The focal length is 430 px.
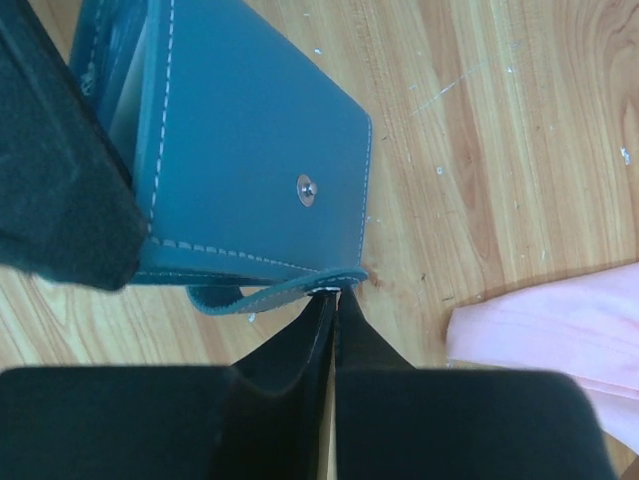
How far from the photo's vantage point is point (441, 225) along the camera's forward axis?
0.204 m

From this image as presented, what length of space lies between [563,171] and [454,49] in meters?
0.083

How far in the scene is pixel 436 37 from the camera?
18.5 cm

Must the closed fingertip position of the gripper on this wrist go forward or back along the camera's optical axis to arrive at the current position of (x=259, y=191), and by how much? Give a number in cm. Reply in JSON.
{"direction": "back", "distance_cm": 4.1}

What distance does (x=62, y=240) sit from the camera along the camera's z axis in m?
0.065

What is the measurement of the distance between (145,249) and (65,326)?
0.142 m

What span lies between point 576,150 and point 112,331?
236 millimetres

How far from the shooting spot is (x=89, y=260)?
0.067m

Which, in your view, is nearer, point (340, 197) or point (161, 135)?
point (161, 135)

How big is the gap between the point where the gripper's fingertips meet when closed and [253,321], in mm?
67

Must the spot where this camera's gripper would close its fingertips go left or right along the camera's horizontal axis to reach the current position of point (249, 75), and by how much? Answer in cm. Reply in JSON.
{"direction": "left", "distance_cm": 2.3}

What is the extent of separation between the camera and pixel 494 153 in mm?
200

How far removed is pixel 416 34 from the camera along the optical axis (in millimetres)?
183

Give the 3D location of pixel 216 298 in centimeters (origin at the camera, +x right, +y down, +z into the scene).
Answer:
(-2.8, 1.6, 11.8)

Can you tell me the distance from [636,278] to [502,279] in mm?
74

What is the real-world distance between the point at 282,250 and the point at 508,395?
3.60 inches

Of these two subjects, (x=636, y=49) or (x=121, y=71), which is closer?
(x=121, y=71)

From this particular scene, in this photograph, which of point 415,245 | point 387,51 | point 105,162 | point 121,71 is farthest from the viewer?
point 415,245

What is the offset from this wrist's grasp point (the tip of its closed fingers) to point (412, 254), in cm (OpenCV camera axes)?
(3.9, -1.2, 5.7)

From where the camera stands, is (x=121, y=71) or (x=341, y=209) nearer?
(x=121, y=71)

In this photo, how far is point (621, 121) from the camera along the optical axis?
205 mm

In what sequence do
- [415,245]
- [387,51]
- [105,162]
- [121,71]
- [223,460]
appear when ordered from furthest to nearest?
[415,245] > [387,51] > [121,71] > [105,162] > [223,460]

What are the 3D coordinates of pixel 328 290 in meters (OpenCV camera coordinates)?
(0.003, 0.015, 0.131)

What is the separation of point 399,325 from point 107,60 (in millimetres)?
168

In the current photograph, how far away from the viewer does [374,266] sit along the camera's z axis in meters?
0.204

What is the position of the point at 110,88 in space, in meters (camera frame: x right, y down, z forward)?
(-0.042, -0.031, 0.089)

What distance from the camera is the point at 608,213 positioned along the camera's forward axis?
0.216 meters
